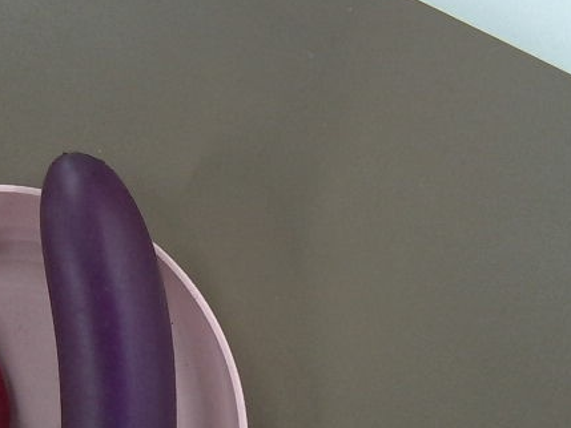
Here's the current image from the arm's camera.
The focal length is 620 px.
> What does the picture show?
A long purple eggplant rests on a pink plate on a plain grey-brown surface, with a bit of something red at the left edge.
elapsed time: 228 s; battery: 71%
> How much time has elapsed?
228 seconds
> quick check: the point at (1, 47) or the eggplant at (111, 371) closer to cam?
The eggplant at (111, 371)
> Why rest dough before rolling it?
Resting relaxes the gluten, so the dough rolls out more easily without springing back.
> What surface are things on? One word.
Table
